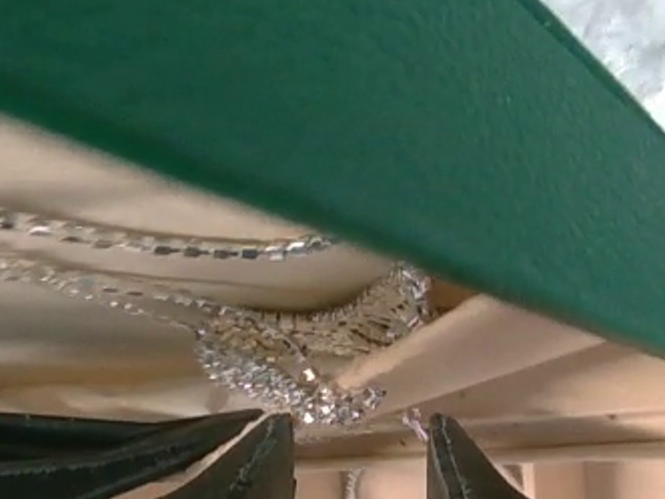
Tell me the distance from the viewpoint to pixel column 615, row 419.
approx. 0.148 metres
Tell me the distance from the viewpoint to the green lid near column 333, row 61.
approx. 0.048 metres
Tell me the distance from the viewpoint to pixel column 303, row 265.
approx. 0.124 metres
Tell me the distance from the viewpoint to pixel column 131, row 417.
approx. 0.223 metres
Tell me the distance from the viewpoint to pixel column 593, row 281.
approx. 0.070 metres
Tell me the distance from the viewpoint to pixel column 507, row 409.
approx. 0.165 metres
